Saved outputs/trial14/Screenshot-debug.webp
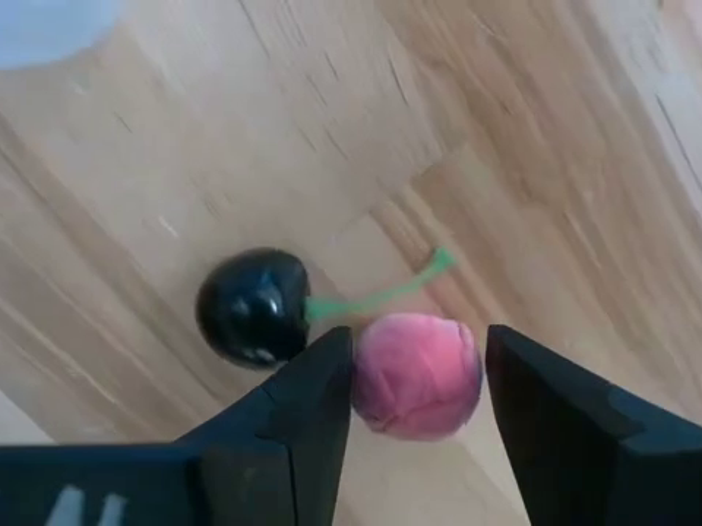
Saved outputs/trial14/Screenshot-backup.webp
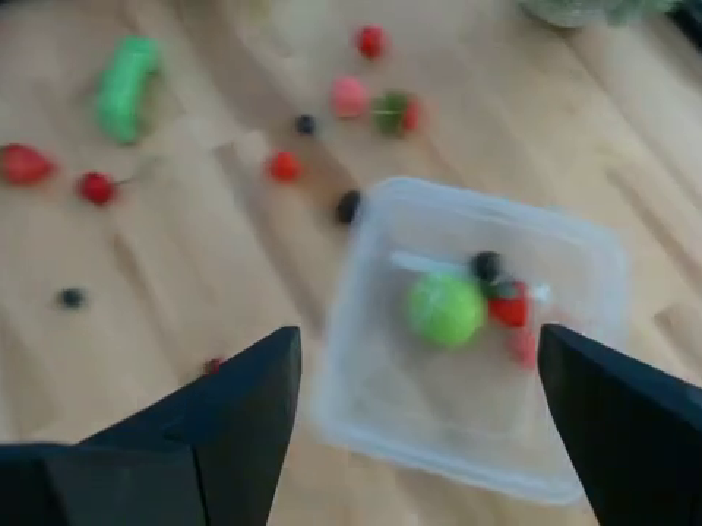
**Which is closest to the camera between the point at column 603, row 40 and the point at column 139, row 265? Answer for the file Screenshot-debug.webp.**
The point at column 603, row 40

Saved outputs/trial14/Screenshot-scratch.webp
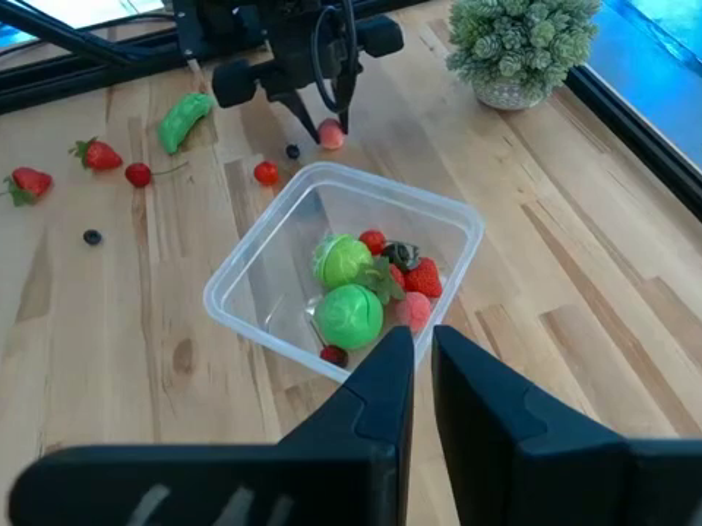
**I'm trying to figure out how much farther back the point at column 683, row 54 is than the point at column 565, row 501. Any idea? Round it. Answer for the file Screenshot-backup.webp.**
8 centimetres

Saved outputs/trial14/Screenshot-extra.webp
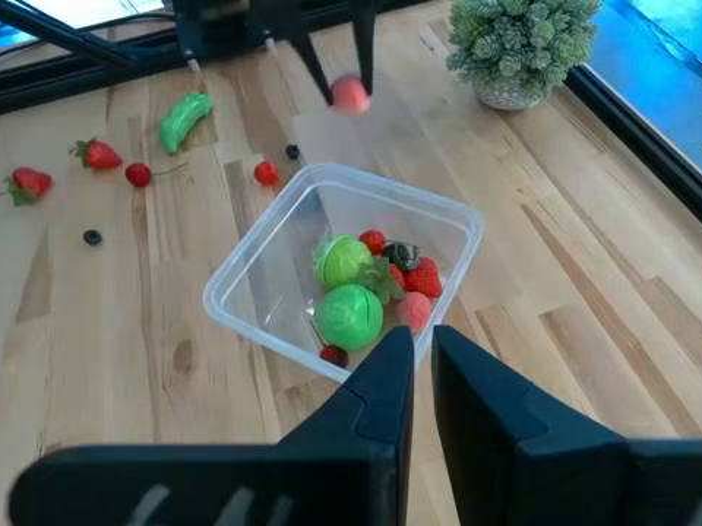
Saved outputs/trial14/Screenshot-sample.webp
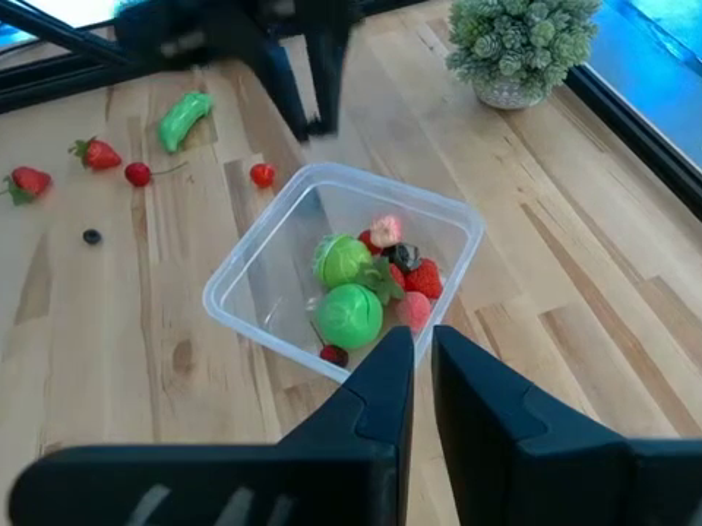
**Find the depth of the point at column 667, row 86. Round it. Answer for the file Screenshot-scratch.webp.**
191 centimetres

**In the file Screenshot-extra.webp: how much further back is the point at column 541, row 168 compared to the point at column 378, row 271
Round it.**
10 centimetres

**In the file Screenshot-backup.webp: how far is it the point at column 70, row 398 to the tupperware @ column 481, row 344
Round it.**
30 centimetres

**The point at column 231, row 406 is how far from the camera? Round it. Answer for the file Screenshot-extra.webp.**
38 centimetres

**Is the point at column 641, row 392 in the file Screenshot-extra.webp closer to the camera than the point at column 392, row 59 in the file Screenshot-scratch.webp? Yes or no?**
Yes

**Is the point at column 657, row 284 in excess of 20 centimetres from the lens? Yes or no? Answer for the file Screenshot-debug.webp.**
No

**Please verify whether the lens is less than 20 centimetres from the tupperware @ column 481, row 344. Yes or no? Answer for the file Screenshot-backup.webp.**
No

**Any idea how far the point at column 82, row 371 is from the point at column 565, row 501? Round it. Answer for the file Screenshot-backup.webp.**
36 centimetres

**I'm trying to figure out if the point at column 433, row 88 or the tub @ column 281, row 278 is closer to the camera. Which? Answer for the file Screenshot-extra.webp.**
The tub @ column 281, row 278

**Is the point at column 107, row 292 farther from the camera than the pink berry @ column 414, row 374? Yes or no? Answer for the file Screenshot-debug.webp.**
Yes

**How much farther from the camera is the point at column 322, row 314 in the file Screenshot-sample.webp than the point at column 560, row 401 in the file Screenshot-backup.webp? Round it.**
29 centimetres

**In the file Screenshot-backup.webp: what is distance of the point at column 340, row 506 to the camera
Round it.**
32 centimetres

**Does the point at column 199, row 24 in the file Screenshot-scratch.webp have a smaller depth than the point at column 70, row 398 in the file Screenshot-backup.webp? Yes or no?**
No

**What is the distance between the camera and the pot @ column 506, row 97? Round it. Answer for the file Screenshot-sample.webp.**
53 centimetres

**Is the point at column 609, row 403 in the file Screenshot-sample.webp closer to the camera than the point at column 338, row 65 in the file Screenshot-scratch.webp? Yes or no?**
Yes

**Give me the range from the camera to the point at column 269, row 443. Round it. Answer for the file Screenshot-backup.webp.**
8 centimetres

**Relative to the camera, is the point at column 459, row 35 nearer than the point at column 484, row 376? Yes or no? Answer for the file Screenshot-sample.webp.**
No

